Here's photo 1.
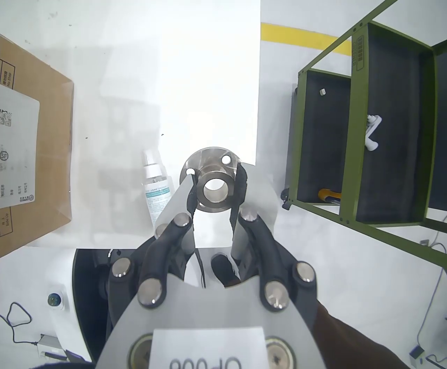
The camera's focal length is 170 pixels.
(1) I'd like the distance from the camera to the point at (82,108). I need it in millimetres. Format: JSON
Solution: {"value_mm": 266}
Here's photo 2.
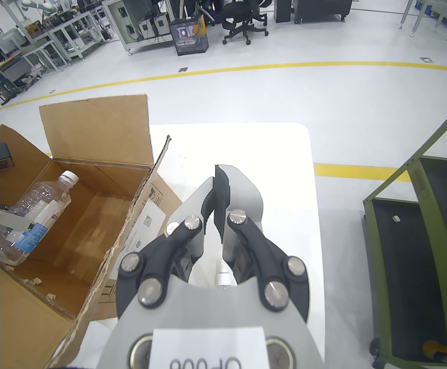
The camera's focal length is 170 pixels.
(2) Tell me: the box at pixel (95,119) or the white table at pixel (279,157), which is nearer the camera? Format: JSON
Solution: {"value": "box"}
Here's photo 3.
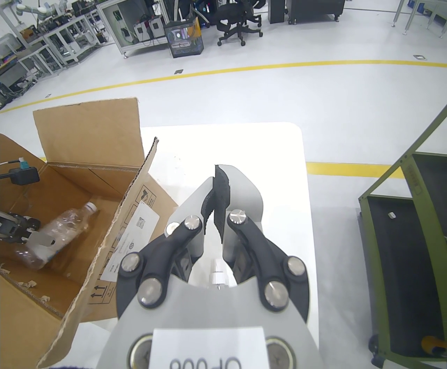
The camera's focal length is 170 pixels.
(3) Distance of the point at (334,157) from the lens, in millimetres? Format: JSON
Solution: {"value_mm": 1096}
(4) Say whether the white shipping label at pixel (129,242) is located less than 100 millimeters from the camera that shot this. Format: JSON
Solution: {"value": false}
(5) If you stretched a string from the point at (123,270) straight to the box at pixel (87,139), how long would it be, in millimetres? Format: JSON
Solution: {"value_mm": 344}
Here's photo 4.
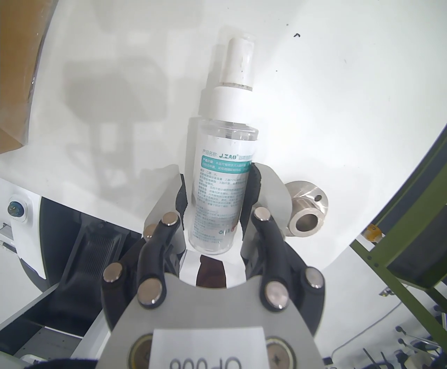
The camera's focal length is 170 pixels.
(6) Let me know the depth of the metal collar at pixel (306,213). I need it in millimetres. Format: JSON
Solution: {"value_mm": 133}
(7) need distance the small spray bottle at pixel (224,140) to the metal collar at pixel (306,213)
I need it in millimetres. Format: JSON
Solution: {"value_mm": 93}
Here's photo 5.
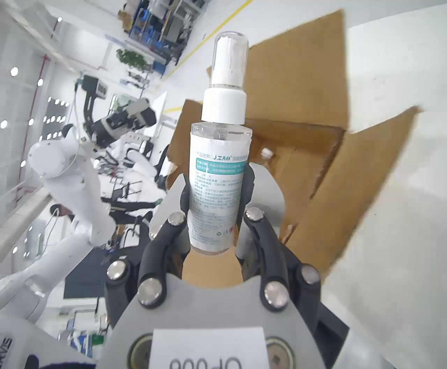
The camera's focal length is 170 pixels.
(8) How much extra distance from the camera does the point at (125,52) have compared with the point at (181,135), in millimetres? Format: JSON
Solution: {"value_mm": 4745}
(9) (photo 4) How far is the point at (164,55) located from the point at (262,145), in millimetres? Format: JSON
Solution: {"value_mm": 96}
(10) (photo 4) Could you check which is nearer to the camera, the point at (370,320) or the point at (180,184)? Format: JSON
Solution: {"value": "point at (180,184)"}
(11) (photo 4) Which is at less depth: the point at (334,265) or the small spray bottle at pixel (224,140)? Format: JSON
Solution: {"value": "small spray bottle at pixel (224,140)"}
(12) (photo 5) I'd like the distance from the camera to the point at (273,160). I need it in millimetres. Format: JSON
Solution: {"value_mm": 475}
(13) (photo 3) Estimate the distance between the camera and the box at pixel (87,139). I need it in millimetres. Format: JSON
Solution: {"value_mm": 316}
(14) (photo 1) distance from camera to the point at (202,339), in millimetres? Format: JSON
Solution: {"value_mm": 46}
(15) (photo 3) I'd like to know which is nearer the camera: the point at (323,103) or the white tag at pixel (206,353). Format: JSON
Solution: {"value": "white tag at pixel (206,353)"}
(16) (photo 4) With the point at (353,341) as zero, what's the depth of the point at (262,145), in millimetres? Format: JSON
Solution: {"value_mm": -1403}
